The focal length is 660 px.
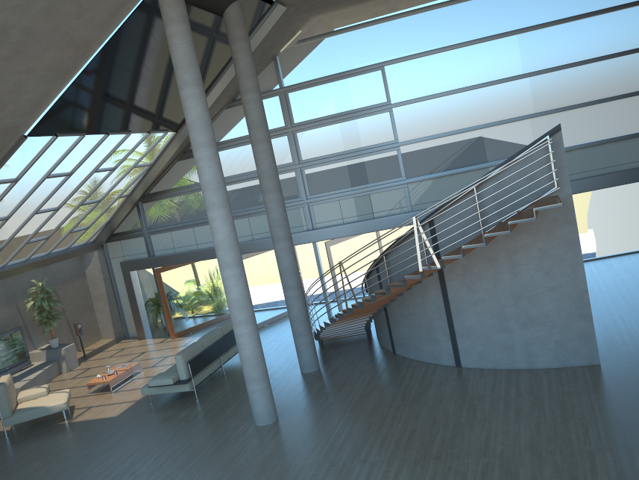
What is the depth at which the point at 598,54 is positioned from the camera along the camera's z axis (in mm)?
14545

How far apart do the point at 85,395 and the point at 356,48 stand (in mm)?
9817

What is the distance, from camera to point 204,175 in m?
9.89

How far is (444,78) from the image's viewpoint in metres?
15.0

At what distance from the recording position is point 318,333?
1275cm

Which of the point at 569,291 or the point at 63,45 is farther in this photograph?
the point at 569,291

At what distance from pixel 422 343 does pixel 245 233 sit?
6.69m

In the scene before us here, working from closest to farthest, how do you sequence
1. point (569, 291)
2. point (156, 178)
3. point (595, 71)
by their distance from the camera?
point (569, 291) → point (595, 71) → point (156, 178)

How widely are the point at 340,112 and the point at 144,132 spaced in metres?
4.57

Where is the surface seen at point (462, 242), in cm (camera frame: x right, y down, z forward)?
(227, 5, 1056)

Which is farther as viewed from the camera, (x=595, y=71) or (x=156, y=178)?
(x=156, y=178)

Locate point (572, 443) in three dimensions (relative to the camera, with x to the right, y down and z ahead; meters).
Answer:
(2.96, 2.38, 7.82)

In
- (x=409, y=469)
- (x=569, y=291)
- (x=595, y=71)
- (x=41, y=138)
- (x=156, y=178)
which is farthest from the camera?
(x=156, y=178)

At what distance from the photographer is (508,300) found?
10.3m

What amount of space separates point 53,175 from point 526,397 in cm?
939

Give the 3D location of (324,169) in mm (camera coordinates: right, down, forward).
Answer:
(124, -1689, 15941)

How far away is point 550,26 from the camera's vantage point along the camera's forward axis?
14586 millimetres

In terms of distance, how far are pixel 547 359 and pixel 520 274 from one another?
4.54ft

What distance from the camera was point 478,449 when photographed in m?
8.12

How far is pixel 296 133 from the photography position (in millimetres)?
15956

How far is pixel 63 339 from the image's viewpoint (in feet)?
60.0

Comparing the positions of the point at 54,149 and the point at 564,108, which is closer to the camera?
the point at 54,149

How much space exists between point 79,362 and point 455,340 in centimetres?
1085
